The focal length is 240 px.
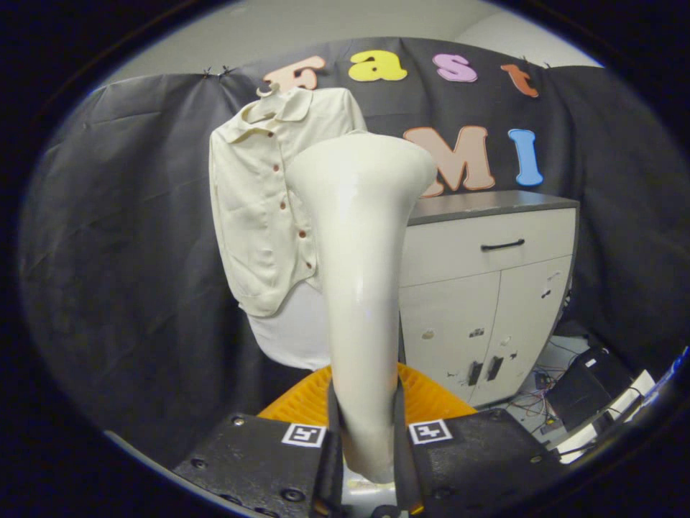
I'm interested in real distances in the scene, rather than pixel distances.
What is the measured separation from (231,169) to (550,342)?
69.66 inches

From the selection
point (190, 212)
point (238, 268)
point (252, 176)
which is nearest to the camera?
point (252, 176)

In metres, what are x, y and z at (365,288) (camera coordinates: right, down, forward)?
(0.009, 0.015, 0.099)

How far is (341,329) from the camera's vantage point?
3.98 inches

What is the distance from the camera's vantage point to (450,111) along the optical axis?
0.65 meters

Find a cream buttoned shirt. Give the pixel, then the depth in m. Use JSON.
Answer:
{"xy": [262, 208], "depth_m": 0.500}

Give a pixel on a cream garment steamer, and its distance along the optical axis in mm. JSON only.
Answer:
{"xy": [363, 273], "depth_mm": 100}

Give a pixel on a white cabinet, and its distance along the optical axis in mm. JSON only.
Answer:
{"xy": [485, 288], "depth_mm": 460}

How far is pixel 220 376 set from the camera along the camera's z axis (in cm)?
64.1

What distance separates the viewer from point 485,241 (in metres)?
0.42

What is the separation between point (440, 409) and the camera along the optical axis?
76 mm

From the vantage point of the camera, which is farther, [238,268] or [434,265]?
[238,268]

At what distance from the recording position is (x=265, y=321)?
0.56 m

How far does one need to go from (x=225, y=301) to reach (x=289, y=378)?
0.43m

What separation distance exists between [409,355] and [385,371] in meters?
0.53

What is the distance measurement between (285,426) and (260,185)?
0.53 meters

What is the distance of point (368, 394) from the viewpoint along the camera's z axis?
3.62 inches

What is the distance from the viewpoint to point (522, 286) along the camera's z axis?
0.45 m

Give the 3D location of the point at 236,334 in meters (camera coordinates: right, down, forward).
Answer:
(-0.379, 0.288, 0.712)

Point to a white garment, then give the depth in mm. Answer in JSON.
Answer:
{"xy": [295, 331], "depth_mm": 543}

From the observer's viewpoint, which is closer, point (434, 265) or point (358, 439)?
point (358, 439)
